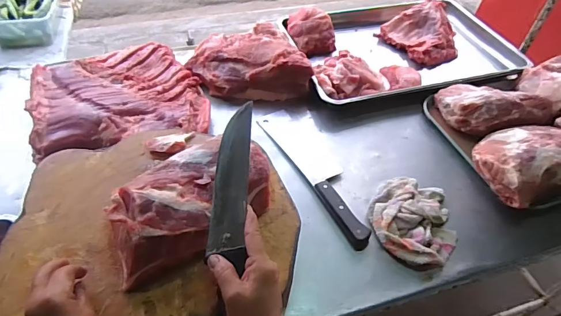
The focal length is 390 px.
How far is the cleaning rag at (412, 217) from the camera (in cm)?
68.1
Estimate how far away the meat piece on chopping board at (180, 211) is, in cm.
52.4
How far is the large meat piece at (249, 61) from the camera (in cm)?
92.3
